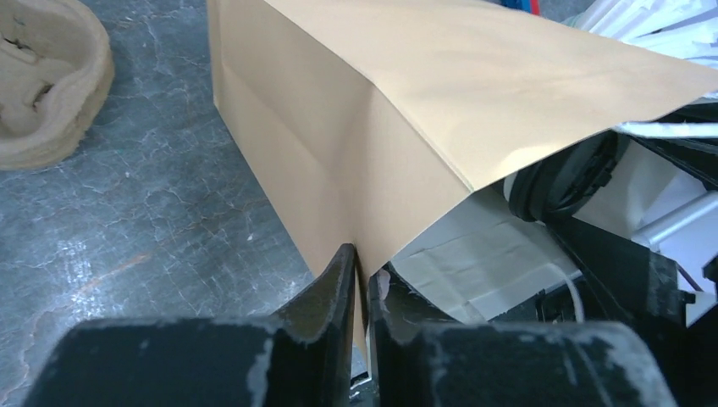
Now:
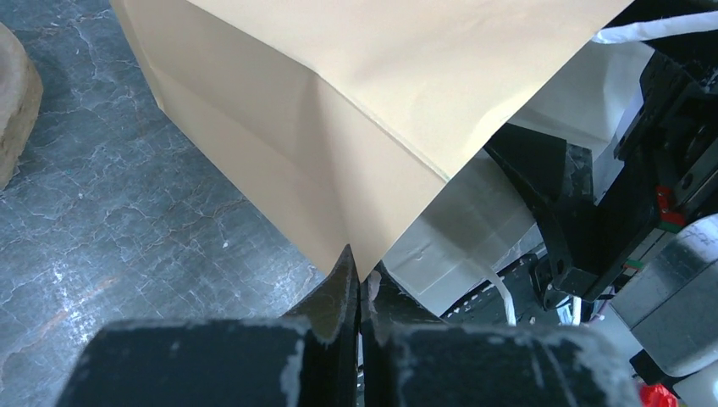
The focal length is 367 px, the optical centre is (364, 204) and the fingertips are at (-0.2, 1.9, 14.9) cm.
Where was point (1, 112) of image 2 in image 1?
[81, 90]
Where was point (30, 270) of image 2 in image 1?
[74, 236]
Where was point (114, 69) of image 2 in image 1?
[173, 64]
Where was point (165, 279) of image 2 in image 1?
[191, 263]
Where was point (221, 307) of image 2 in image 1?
[238, 297]
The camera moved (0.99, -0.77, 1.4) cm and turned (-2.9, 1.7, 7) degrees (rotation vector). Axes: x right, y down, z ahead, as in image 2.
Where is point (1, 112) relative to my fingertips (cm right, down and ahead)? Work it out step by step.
Same point in image 1: (81, 90)
Lens distortion: small
With the camera's turn undone = (81, 90) rotated by (2.9, -1.7, -7) degrees = (45, 104)
Disparity in x = 45 − 1 = 44 px
Pixels from centre = 45 − 364 = -319 px
Depth = (focal length × move right − pixels from centre × move ahead) ÷ disparity = (367 × 0.99 − (-319) × 1.4) ÷ 44 = (363.33 − (-446.6)) ÷ 44 = 809.93 ÷ 44 = 18.4 cm
Right of the camera ≈ -18.4 cm
Down from the camera ≈ -4.7 cm
Offset = (right, down, depth) − fingertips = (-18.4, -4.7, 18.4) − (-0.2, 1.9, 14.9) = (-18.2, -6.6, 3.5) cm
Would closing now pinch that exact spot? no
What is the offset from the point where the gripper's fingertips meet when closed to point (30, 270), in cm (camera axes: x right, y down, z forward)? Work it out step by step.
Same point in image 1: (74, 236)
Lens distortion: small
With the camera's turn undone = (74, 236) rotated by (2.9, -1.7, -7) degrees = (63, 254)
Disparity in x = 63 − 30 = 33 px
Pixels from centre = 63 − 364 = -301 px
Depth = (focal length × move right − pixels from centre × move ahead) ÷ disparity = (367 × 0.99 − (-301) × 1.4) ÷ 33 = (363.33 − (-421.4)) ÷ 33 = 784.73 ÷ 33 = 23.8 cm
Right of the camera ≈ -22.0 cm
Down from the camera ≈ 4.3 cm
Offset = (right, down, depth) − fingertips = (-22.0, 4.3, 23.8) − (-0.2, 1.9, 14.9) = (-21.8, 2.4, 8.9) cm
Would closing now pinch that exact spot? no
